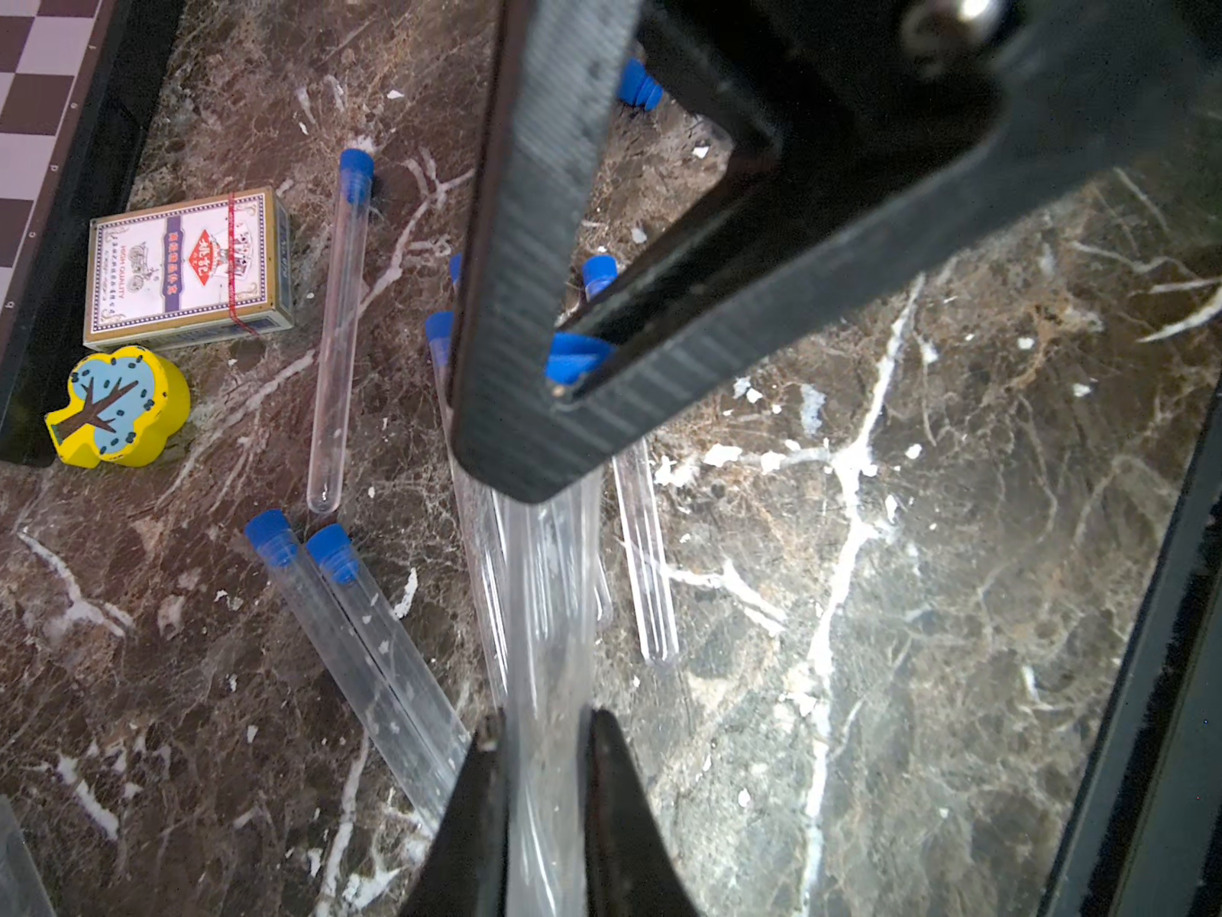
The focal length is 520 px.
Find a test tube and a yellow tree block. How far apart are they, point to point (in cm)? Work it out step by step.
Test tube: pixel (357, 166), depth ≈ 24.4 cm
Yellow tree block: pixel (128, 409), depth ≈ 22.5 cm
Offset across the image ≈ 14.3 cm
Depth offset = 24.4 - 22.5 = 1.9 cm
Distance = √(offset across the image² + depth offset²) = √(14.3² + 1.9²) = 14.4 cm
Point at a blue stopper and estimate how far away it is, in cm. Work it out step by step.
Location: (331, 549)
Edge pixels: (319, 531), (353, 581)
Size in the image = √((353 - 319)² + (581 - 531)²) = 60 px
Actual size ≈ 2.3 cm
Distance from the camera = focal length · actual size / size in the image = 520 · 2.3 / 60 = 19.9 cm
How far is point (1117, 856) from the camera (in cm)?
17.9
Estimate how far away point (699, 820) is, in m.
0.190
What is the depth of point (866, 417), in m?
0.216
